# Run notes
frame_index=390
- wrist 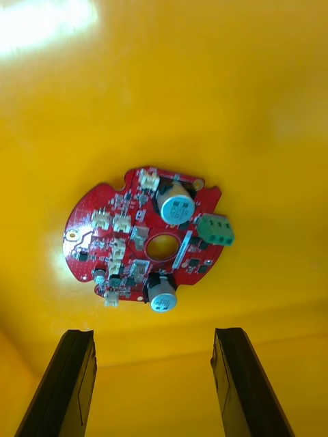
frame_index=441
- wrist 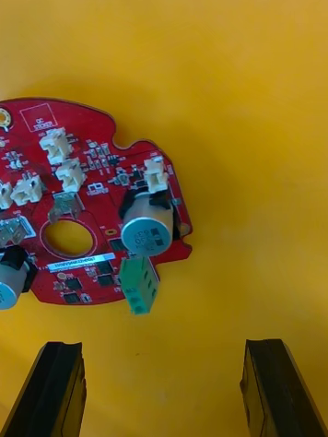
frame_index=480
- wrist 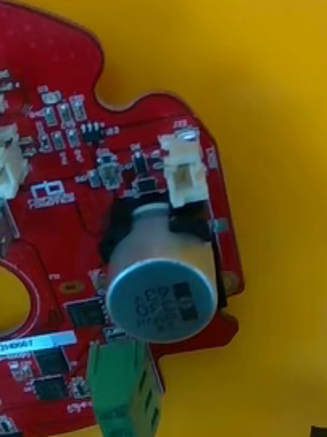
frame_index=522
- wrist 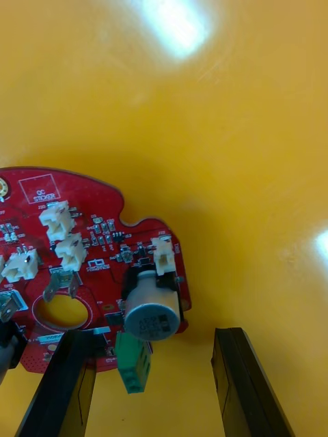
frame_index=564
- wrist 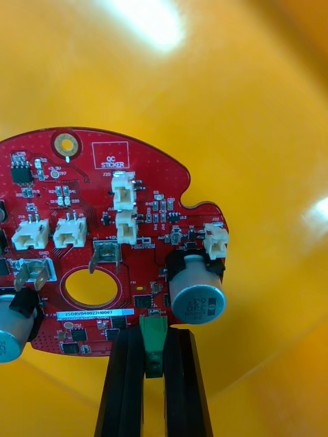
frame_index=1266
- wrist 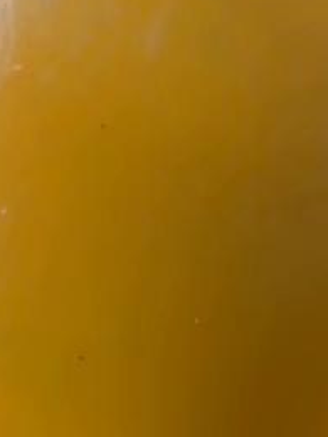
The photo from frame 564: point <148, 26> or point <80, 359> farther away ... point <80, 359>
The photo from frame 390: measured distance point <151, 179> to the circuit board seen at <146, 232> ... 3.3 centimeters
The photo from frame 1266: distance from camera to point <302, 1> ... 7.8 centimeters
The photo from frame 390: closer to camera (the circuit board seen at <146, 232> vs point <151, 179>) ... point <151, 179>
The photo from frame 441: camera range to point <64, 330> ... 17.2 centimeters
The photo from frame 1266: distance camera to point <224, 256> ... 8.3 centimeters
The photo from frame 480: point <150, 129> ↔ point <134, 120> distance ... 0.3 centimeters
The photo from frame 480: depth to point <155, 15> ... 9.7 centimeters
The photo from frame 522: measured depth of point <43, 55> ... 7.6 centimeters
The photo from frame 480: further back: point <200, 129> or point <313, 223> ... point <313, 223>
